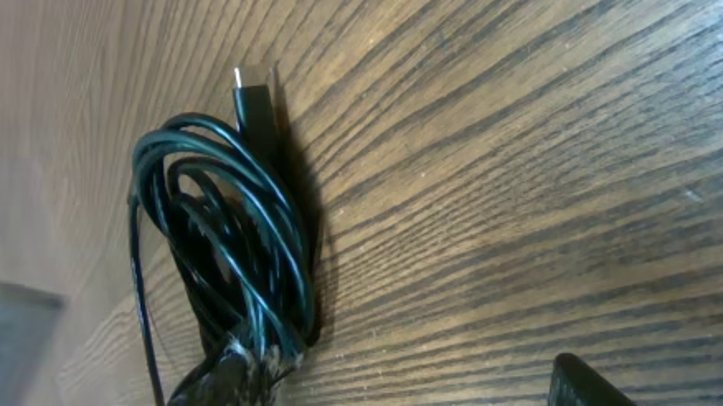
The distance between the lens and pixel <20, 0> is 0.45 meters.
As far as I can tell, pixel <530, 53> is 0.11 meters from the camera.
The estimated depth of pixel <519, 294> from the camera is 0.13 meters.
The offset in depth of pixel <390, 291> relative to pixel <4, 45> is -0.38 meters.
